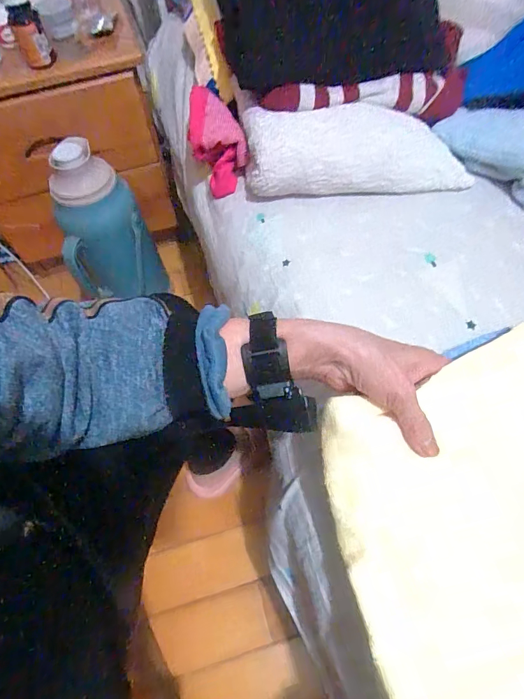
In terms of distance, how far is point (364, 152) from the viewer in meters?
0.532

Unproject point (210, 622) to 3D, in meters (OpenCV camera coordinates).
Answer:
(-0.085, 0.444, 0.664)

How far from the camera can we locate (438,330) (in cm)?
45.0

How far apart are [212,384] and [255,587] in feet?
1.743

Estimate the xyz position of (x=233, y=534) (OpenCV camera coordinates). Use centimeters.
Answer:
(-5.0, 32.6, 71.9)

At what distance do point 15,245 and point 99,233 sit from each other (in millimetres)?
299

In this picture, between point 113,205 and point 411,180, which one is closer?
point 411,180

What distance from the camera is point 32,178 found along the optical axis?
30.58 inches

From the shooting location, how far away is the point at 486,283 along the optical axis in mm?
482

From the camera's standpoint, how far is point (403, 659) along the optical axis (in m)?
0.291

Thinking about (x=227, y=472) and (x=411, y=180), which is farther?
(x=227, y=472)

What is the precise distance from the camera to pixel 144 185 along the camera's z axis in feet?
2.923

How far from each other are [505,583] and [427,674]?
86mm

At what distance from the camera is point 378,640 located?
11.90 inches

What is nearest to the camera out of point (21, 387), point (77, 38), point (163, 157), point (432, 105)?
point (21, 387)

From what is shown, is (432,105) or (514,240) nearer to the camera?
(514,240)

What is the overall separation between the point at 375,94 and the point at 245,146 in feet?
0.653

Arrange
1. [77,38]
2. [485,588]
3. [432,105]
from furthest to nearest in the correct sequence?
1. [77,38]
2. [432,105]
3. [485,588]

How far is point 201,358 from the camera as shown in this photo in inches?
11.93

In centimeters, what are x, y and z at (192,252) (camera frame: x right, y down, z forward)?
(-18.1, -25.1, 105.7)

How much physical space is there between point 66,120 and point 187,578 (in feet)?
2.712

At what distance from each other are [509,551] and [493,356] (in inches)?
6.06

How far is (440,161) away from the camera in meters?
0.570
